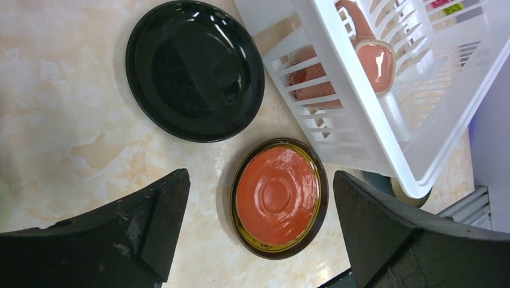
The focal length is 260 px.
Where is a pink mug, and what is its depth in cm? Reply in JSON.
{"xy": [374, 50], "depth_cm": 22.9}
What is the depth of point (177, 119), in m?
0.265
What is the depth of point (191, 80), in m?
0.276
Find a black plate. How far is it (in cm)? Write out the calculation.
Location: (195, 68)
Opposite edges: (126, 71), (263, 71)
Size in the image = 263 - 126 = 137 px
True size ≈ 14.5 cm
Distance from the camera = focal length × true size / size in the image = 260 × 14.5 / 137 = 27.5 cm
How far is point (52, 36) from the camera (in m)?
0.224
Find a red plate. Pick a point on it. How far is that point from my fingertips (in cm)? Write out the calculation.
Where the fingertips would meet: pixel (259, 177), depth ≈ 14.9 cm
Red plate: pixel (276, 197), depth ≈ 31.9 cm
Forward = object depth - fingertip depth = 31.9 - 14.9 = 17.0 cm
Right of the fingertips ≈ 2.2 cm
Down from the fingertips ≈ 4.7 cm
Distance = √(forward² + right² + down²) = √(17.0² + 2.2² + 4.7²) = 17.8 cm
